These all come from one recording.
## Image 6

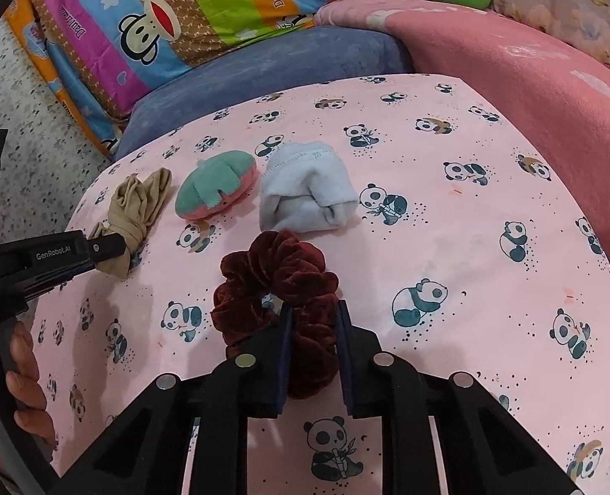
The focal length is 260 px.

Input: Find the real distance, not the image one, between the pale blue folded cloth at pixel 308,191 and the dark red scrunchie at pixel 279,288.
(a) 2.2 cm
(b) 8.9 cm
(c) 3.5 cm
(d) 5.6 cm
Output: (d) 5.6 cm
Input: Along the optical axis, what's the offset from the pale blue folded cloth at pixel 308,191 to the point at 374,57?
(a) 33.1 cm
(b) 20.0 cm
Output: (a) 33.1 cm
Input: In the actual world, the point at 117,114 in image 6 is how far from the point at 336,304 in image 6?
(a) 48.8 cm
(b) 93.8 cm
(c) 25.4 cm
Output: (b) 93.8 cm
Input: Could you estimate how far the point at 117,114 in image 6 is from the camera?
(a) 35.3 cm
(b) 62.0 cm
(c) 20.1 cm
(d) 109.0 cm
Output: (b) 62.0 cm
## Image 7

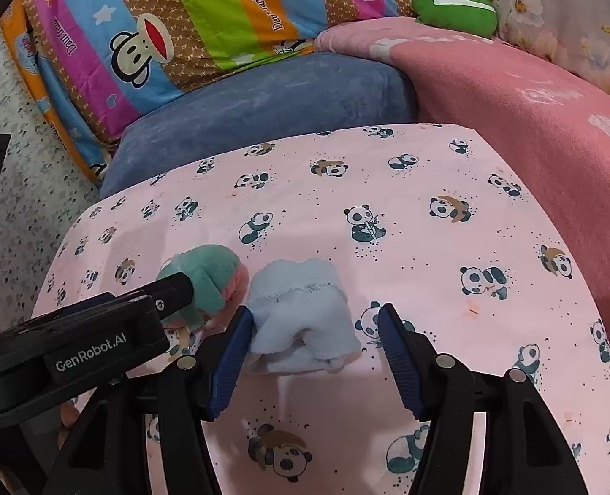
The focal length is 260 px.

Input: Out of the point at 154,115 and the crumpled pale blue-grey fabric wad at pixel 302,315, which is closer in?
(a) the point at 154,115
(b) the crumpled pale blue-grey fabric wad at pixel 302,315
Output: (b) the crumpled pale blue-grey fabric wad at pixel 302,315
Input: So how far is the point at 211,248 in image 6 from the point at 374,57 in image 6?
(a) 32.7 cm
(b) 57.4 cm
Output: (b) 57.4 cm
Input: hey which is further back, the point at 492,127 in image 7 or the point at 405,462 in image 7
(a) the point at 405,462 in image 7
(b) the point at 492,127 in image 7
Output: (b) the point at 492,127 in image 7
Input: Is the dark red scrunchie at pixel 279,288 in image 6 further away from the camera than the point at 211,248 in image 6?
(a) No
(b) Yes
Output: (a) No
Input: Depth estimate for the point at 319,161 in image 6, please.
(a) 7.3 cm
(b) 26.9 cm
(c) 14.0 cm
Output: (c) 14.0 cm
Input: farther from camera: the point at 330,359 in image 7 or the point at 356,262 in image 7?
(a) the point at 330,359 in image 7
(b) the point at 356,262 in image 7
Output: (b) the point at 356,262 in image 7
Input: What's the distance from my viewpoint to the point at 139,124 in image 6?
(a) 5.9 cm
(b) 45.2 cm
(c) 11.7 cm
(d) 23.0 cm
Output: (b) 45.2 cm
